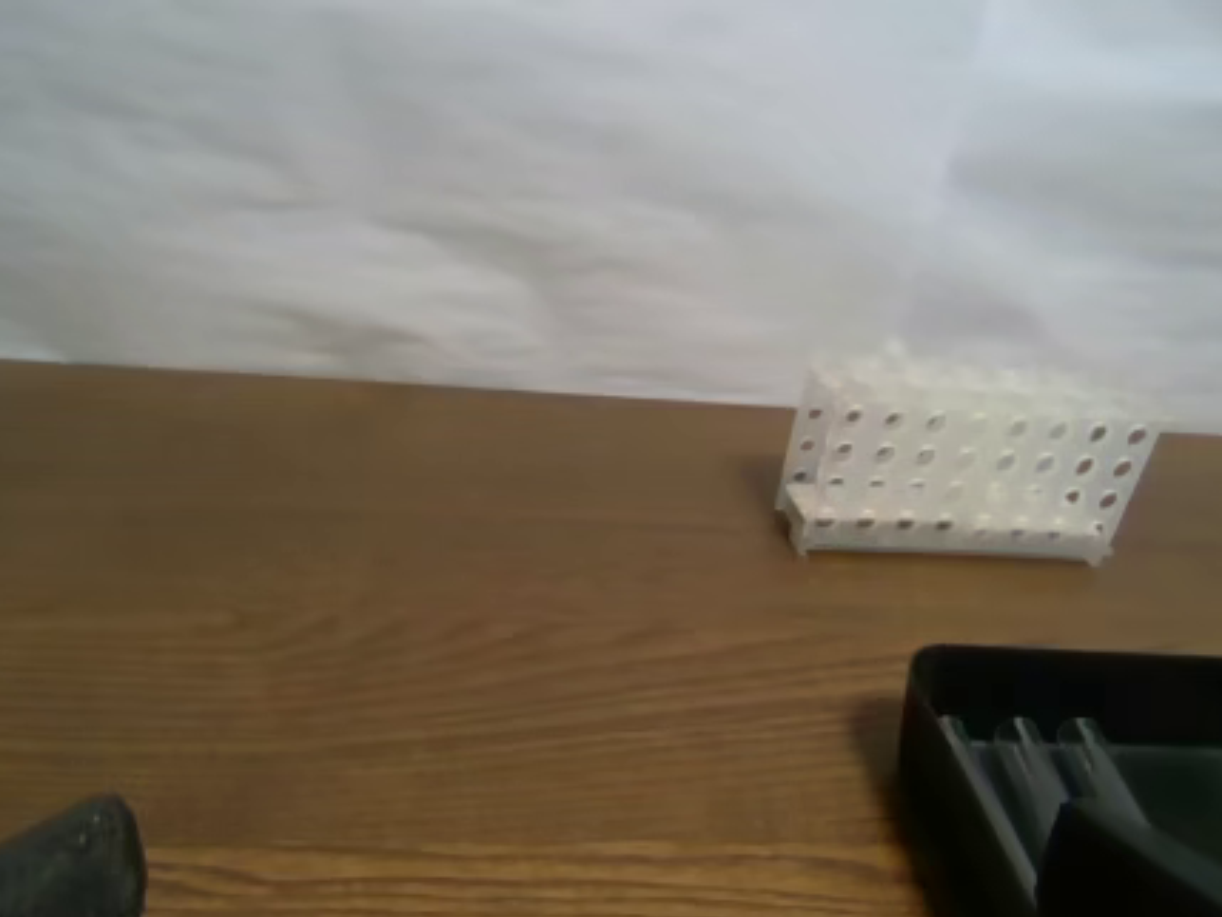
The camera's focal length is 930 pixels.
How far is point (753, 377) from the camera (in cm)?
64.8
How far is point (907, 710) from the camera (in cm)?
33.7
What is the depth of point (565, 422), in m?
0.59
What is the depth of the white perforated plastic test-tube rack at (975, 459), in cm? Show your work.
True size ≈ 18.5 cm
Edge pixels: (789, 448), (1142, 462)
Size in the image = sqrt((1142 - 789)^2 + (462 - 448)^2) = 353 px
Distance = focal length * true size / size in the image = 930 * 18.5 / 353 = 48.7 cm
